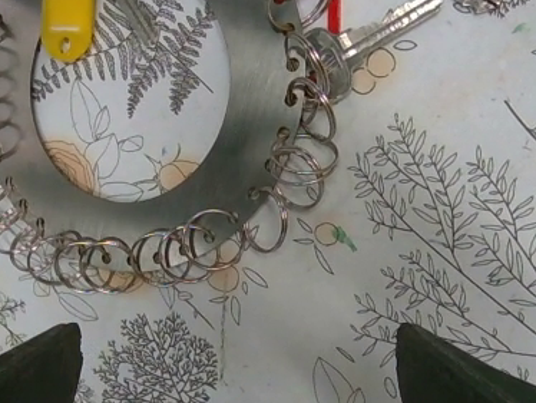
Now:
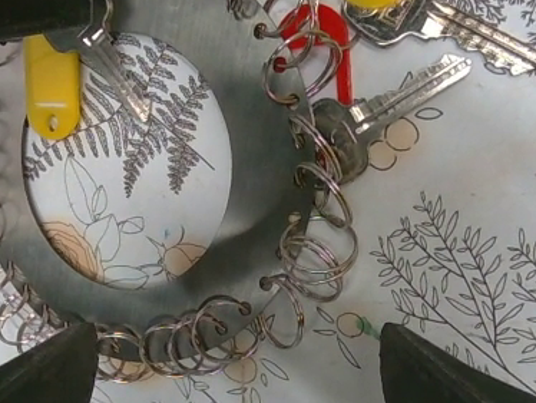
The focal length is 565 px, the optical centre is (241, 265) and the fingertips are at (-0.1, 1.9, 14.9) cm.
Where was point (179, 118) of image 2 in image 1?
[183, 45]
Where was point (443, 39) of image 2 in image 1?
out of view
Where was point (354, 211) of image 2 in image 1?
[337, 128]
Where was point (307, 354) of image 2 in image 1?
[286, 262]
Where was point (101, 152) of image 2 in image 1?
[107, 76]
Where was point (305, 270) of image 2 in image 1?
[289, 182]
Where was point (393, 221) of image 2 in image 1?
[369, 139]
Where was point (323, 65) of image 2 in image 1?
out of view
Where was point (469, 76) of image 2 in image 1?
[440, 13]
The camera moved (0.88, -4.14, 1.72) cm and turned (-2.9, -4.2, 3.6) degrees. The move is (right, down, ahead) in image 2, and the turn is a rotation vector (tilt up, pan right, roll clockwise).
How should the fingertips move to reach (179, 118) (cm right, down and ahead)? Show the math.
Match in image 1: (183, 45)
Lens distortion: small
Without the rotation = (183, 45) rotated by (2.9, 4.2, -3.6) degrees = (209, 16)
Parallax in y = 16 - 118 = -102 px
Pixels from centre = 16 - 265 = -249 px
Depth = (focal length * move down - pixels from centre * move ahead) / parallax = (565 * (-4.14) - (-249) * 1.72) / (-102) = (-2339.1 - (-428.28)) / (-102) = -1910.82 / (-102) = 18.7 cm
Right of the camera = (x - centre x) * depth / focal length = (179 - 241) * 18.7 / 565 = -2.1 cm
Down from the camera = (y - centre y) * depth / focal length = (118 - 265) * 18.7 / 565 = -4.9 cm
From the fingertips = (right, down, depth) - fingertips = (-2.1, -4.9, 18.7) - (-0.1, 1.9, 14.9) = (-2.0, -6.8, 3.8) cm
Between the fingers? no
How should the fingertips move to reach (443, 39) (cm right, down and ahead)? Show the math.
Match in image 1: out of view, so can't triangulate
Depth by eye ≈ 14.9 cm
Right of the camera = (x - centre x) * depth / focal length = (443 - 241) * 14.9 / 565 = 5.3 cm
Down from the camera = (y - centre y) * depth / focal length = (39 - 265) * 14.9 / 565 = -6.0 cm
From the fingertips = (right, down, depth) - fingertips = (5.3, -6.0, 14.9) - (-0.1, 1.9, 14.9) = (5.4, -7.9, 0.0) cm
Between the fingers? no
